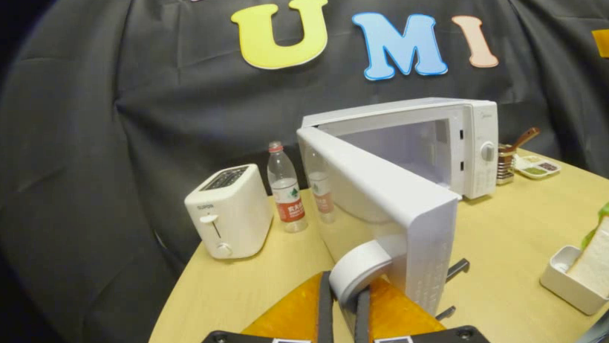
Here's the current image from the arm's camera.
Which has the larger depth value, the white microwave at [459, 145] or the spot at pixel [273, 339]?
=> white microwave at [459, 145]
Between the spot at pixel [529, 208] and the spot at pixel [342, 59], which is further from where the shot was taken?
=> spot at pixel [342, 59]
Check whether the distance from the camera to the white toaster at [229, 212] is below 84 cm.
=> Yes
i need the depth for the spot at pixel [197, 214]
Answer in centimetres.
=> 46.0
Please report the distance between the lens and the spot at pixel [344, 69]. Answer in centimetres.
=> 74.5
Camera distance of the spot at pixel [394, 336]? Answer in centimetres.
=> 6.8
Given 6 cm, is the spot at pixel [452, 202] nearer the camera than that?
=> No
